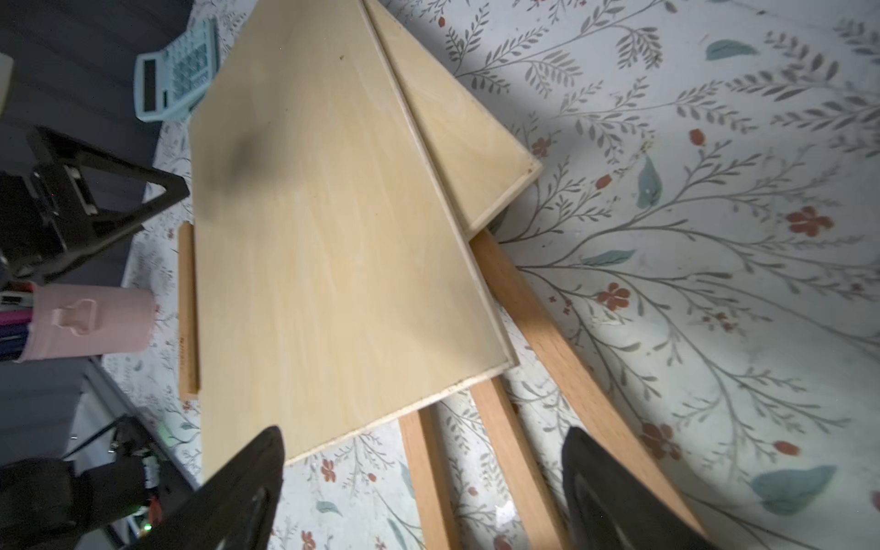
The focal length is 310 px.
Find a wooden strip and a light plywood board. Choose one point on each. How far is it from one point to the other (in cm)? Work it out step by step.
Wooden strip: at (426, 457), depth ≈ 21.0 cm
Light plywood board: at (349, 323), depth ≈ 20.0 cm
Offset across the image ≈ 9.9 cm
Depth offset = 21.0 − 20.0 = 1.0 cm
Total distance = √(offset across the image² + depth offset²) = √(9.9² + 1.0²) = 10.0 cm
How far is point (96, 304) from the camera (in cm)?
40.9
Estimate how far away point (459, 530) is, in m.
0.22
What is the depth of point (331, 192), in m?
0.23
